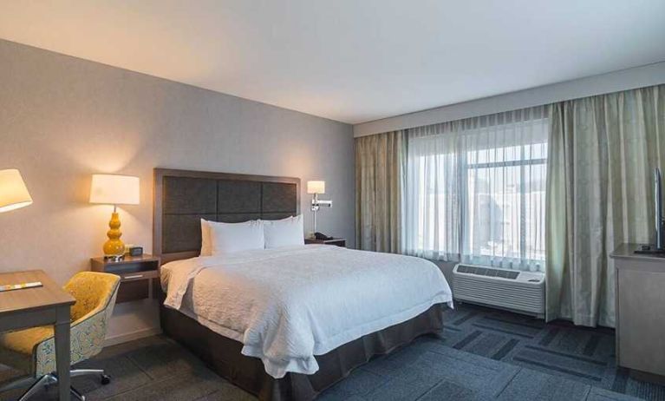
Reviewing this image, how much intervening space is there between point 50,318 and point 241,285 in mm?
1112

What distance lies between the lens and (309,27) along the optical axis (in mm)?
2828

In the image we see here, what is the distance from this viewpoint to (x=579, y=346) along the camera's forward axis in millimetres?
3514

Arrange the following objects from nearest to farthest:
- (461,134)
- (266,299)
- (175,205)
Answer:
(266,299)
(175,205)
(461,134)

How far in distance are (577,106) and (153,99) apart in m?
4.57

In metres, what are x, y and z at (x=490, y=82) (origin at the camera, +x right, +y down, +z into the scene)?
(1.75, -1.30, 4.14)

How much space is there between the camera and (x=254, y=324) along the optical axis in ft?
7.93

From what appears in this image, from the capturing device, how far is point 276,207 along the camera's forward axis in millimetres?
4977

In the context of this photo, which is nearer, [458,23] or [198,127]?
[458,23]

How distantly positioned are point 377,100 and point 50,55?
11.2 feet

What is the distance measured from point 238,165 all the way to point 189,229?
100 cm

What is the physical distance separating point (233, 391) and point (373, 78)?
3188 millimetres

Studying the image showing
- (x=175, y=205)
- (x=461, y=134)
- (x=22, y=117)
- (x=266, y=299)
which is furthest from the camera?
(x=461, y=134)

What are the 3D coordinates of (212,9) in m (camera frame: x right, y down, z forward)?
(-0.83, -1.32, 2.58)

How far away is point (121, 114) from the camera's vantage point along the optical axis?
368cm

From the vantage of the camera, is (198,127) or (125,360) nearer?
(125,360)

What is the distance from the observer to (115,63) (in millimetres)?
3555

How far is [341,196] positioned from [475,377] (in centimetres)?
358

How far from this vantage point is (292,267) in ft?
10.5

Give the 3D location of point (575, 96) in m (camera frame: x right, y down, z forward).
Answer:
(2.63, -1.12, 4.03)

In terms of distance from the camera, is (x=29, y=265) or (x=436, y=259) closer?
(x=29, y=265)

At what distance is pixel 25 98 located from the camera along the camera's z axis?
314 cm

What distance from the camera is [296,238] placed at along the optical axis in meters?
4.66
